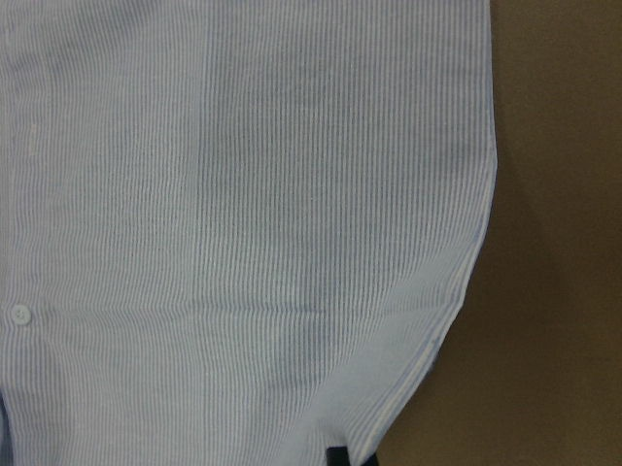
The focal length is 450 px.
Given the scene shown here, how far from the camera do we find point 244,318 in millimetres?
236

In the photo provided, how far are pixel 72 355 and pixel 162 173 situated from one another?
0.388 ft

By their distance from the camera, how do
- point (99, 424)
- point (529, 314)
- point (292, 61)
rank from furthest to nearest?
1. point (99, 424)
2. point (292, 61)
3. point (529, 314)

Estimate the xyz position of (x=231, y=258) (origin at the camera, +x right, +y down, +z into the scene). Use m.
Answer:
(-0.043, 0.015, 0.240)

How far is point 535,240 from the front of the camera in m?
0.21

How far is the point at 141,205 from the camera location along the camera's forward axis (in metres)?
0.25

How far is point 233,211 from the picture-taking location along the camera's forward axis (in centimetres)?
24.2

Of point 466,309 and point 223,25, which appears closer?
point 466,309

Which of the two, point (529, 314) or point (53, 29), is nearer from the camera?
point (529, 314)

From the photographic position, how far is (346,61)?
0.23 meters

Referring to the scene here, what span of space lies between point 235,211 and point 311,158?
0.05 m

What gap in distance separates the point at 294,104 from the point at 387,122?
1.94 inches

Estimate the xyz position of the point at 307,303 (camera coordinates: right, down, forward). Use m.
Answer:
(-0.002, 0.037, 0.231)

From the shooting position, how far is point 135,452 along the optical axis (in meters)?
0.25

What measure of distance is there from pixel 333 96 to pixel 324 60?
0.02m

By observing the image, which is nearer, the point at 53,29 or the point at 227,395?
the point at 227,395

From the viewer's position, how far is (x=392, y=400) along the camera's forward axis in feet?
0.56

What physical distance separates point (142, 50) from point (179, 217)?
0.325 feet

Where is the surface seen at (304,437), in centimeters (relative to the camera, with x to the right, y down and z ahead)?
(-0.3, 9.2, 20.0)

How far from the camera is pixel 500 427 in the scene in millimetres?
213

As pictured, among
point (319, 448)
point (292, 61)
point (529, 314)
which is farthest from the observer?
point (292, 61)

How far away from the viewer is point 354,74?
229mm

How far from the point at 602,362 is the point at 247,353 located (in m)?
0.17
